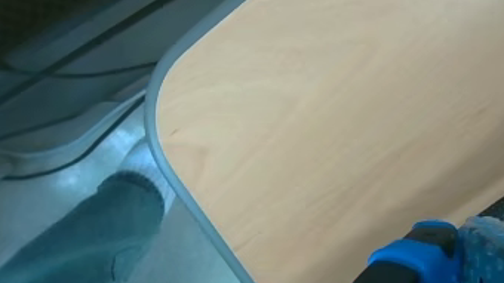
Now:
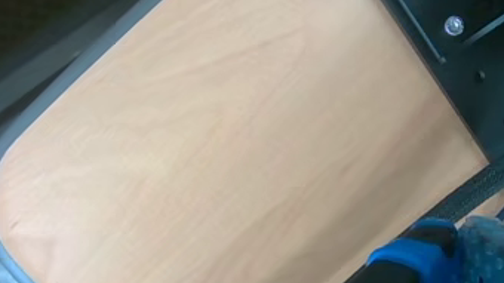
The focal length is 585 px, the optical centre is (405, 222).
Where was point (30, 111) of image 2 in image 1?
[200, 26]
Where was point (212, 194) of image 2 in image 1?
[355, 123]
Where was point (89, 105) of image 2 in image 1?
[254, 26]
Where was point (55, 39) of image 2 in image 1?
out of view
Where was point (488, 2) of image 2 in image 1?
out of view
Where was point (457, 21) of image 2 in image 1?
out of view
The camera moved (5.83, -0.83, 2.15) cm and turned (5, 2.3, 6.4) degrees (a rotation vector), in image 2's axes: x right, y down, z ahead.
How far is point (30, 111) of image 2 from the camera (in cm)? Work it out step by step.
In image 1: (200, 26)
Lens distortion: too large to triangulate
Depth ≈ 29.4 cm
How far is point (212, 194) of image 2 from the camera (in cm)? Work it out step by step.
In image 1: (355, 123)
Lens distortion: small
Without the rotation = (355, 123) rotated by (-5, -2.3, -6.4) degrees = (324, 182)
Disparity in x = 324 - 212 = 112 px
Pixels from centre = 324 - 405 = -81 px
Depth = (focal length * move right - pixels from centre * move ahead) / disparity = (585 * 5.83 - (-81) * 2.15) / 112 = (3410.55 - (-174.15)) / 112 = 3584.7 / 112 = 32.0 cm
